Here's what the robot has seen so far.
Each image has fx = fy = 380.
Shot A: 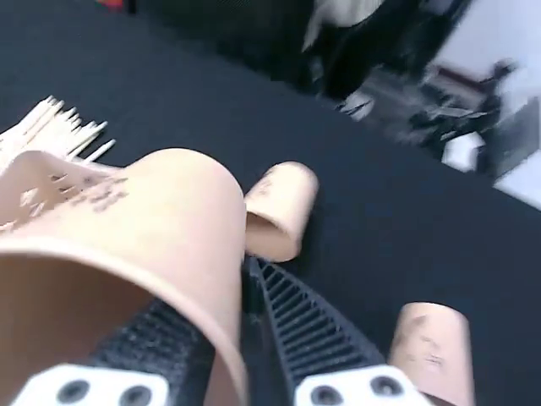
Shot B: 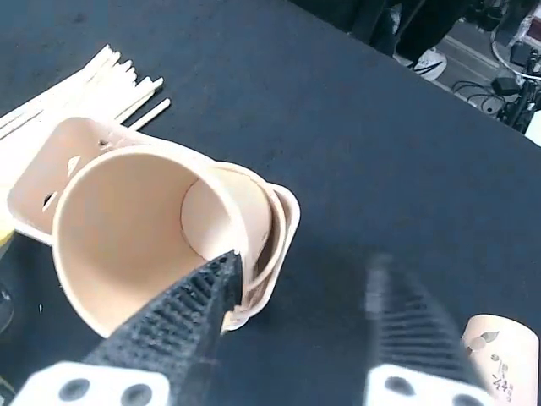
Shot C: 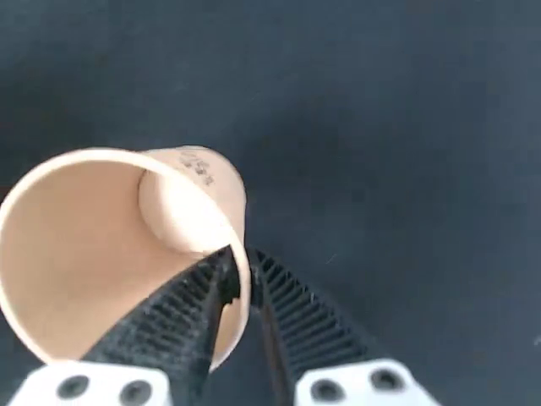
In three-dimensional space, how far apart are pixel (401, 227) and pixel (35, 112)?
27.2 cm
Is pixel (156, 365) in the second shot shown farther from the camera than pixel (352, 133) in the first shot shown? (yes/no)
No
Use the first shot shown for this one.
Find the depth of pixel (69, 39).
50.6 cm
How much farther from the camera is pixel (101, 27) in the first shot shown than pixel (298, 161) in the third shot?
23.6 cm
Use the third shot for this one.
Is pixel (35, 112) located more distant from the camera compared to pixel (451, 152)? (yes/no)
No
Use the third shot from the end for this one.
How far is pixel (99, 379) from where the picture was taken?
7.3 cm
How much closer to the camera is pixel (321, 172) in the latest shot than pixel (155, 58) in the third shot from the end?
22.6 cm
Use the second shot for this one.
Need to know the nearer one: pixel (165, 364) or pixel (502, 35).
Pixel (165, 364)
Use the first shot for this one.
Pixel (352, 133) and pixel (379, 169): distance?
6.5 cm
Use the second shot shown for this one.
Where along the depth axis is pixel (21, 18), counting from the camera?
42.8 cm
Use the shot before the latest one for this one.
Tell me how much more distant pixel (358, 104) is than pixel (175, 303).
35.1 cm
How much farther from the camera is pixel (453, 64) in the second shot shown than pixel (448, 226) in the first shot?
120.0 cm
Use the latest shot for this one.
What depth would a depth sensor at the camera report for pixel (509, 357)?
33.3 cm
